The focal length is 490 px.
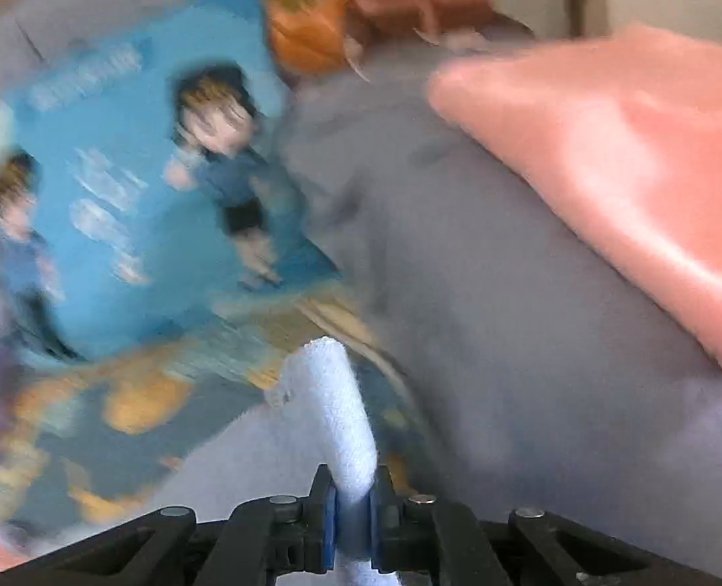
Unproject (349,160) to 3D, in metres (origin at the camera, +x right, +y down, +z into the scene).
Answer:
(-0.009, -0.098, 0.355)

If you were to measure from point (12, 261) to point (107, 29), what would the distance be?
29.5 cm

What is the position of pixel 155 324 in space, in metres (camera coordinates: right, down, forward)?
(-0.205, 0.028, 0.463)

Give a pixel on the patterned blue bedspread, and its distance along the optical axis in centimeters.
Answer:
(102, 431), 39.1 centimeters

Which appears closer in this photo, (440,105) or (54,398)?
(440,105)

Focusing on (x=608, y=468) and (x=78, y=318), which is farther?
(x=78, y=318)

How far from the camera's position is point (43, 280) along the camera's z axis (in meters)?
0.45

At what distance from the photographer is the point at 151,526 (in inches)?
2.77

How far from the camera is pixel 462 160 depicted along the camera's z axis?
0.27 metres

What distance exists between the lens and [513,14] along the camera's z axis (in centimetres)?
55.3

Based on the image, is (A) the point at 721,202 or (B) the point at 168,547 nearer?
(B) the point at 168,547

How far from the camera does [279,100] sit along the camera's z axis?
1.598 ft

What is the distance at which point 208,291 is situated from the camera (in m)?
0.47

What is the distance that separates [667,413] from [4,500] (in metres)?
0.51

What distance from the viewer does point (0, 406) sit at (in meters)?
0.43

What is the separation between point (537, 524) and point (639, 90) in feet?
0.76

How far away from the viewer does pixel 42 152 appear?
1.427 ft

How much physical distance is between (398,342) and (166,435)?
206 millimetres
